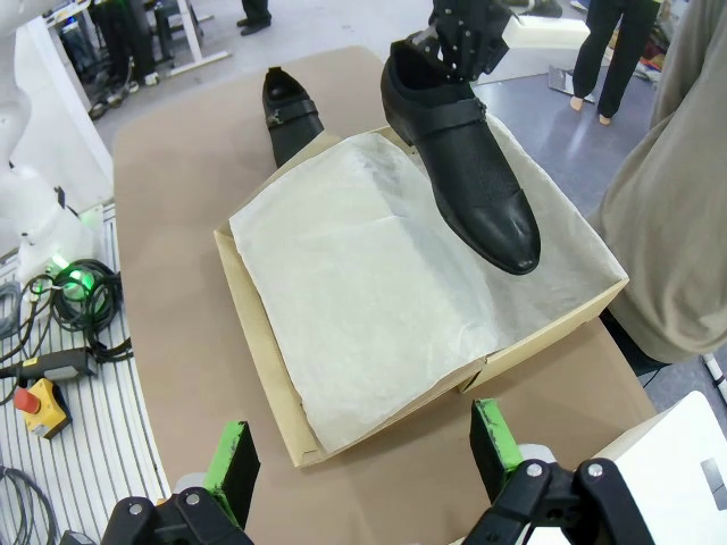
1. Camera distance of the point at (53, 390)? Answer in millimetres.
roughly 522 millimetres
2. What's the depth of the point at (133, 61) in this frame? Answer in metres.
roughly 2.108 metres
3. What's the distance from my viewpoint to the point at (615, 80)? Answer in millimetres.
roughly 1447 millimetres
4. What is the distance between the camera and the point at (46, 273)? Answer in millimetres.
roughly 609 millimetres
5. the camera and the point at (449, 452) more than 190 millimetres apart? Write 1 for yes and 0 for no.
1
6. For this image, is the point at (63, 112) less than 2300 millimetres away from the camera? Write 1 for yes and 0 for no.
1
